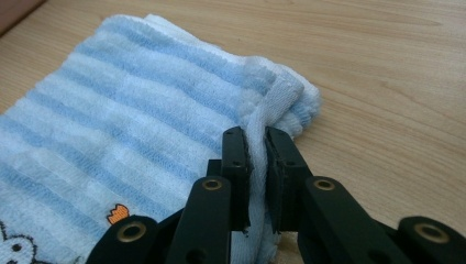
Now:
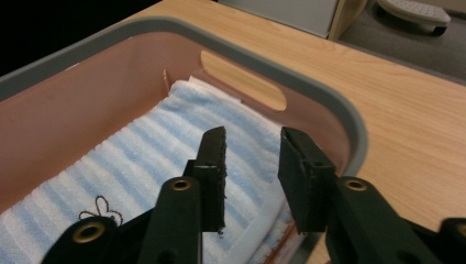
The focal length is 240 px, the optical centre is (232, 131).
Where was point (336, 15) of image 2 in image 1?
out of view
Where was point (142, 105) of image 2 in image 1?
out of view
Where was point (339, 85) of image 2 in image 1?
out of view
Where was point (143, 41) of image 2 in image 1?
out of view
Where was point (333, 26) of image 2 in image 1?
out of view
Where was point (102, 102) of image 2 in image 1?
out of view
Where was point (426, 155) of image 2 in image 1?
out of view
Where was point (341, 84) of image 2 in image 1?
out of view
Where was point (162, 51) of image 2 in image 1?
out of view
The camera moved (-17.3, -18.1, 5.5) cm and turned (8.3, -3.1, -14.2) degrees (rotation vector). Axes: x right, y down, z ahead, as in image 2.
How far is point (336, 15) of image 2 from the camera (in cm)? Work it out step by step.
Match in image 1: out of view, so can't triangulate
Depth: about 116.3 cm
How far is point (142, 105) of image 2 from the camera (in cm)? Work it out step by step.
Match in image 1: out of view, so can't triangulate
Depth: about 23.4 cm
